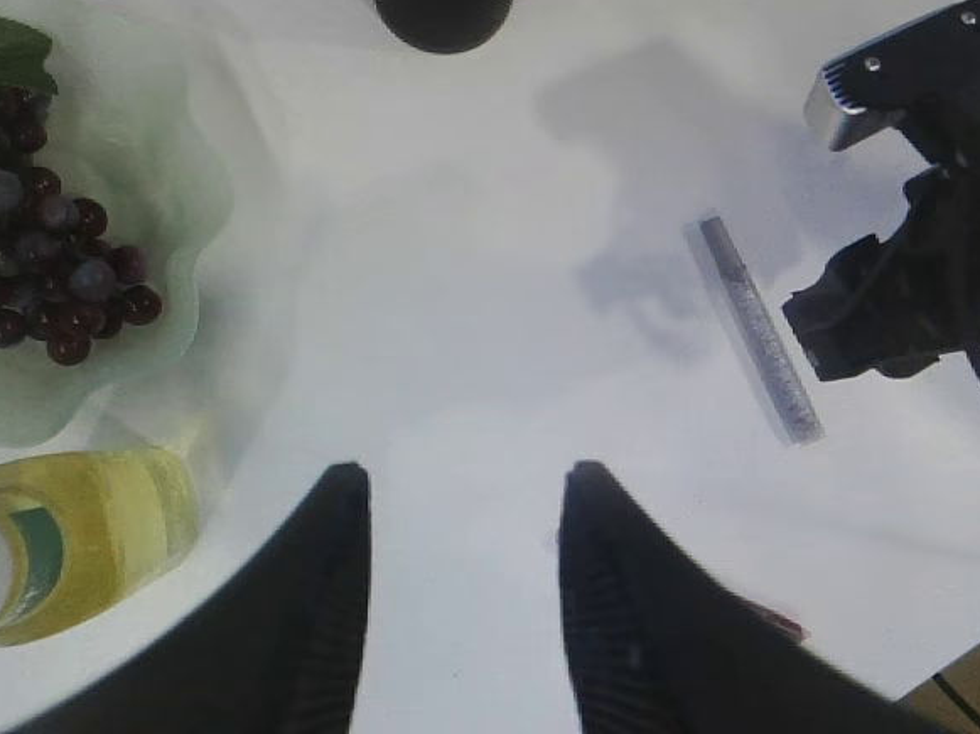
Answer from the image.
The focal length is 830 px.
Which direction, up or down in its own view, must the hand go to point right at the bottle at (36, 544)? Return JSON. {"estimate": "down"}
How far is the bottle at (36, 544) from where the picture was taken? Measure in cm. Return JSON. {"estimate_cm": 25.1}
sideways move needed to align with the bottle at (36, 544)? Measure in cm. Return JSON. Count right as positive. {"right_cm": -12.8}
